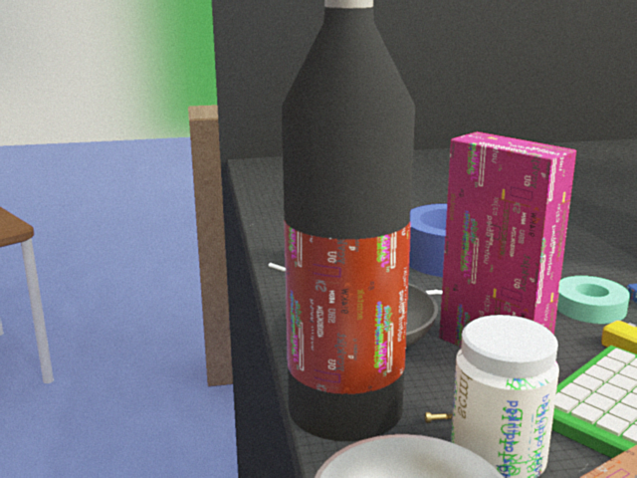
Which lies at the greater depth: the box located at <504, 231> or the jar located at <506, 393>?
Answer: the box
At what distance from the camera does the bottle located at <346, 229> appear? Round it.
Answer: 18 in
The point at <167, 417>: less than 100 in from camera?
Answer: yes
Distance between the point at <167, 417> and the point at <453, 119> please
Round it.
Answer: 44 in
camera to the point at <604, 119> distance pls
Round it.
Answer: 54 in
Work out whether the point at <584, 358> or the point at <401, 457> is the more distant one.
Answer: the point at <584, 358>
